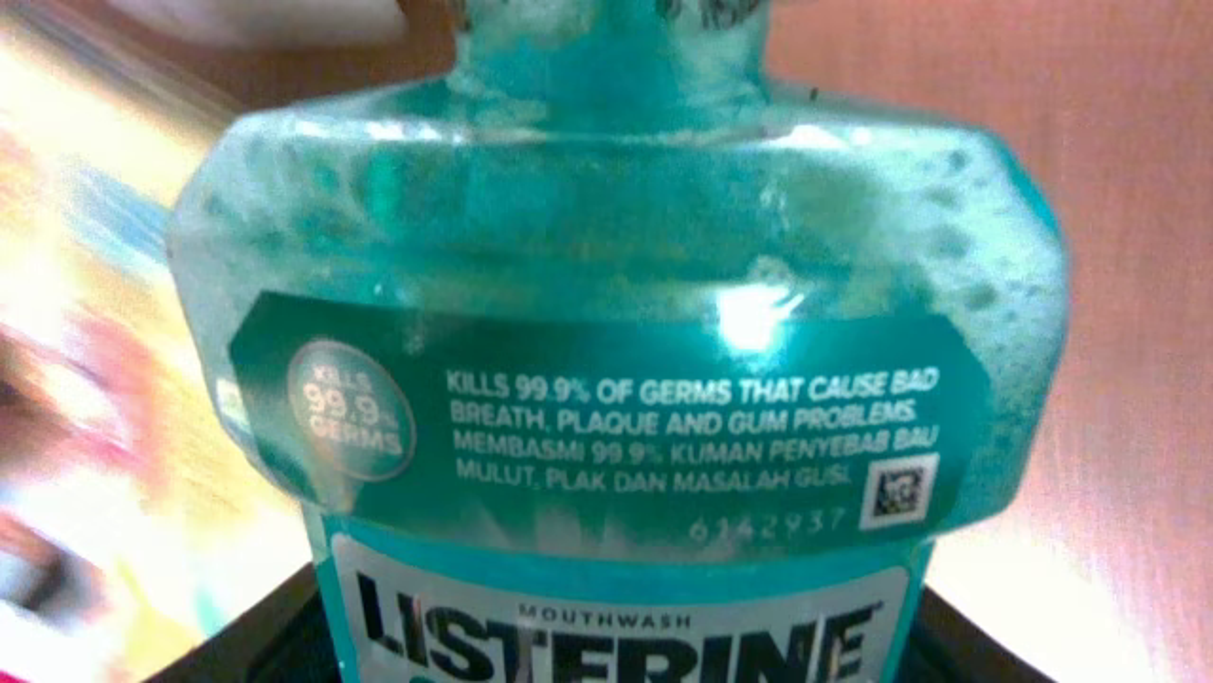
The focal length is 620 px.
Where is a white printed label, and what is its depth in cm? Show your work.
Location: (444, 628)
Opposite edges: (345, 608), (892, 641)
Span in the image = sqrt((892 - 345)^2 + (641 - 608)^2) = 548 px
True span: about 4.9 cm
Depth = focal length * true span / span in the image = 620 * 4.9 / 548 = 5.5 cm
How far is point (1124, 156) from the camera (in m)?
0.157
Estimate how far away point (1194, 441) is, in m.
0.161
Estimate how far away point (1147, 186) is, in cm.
15.7
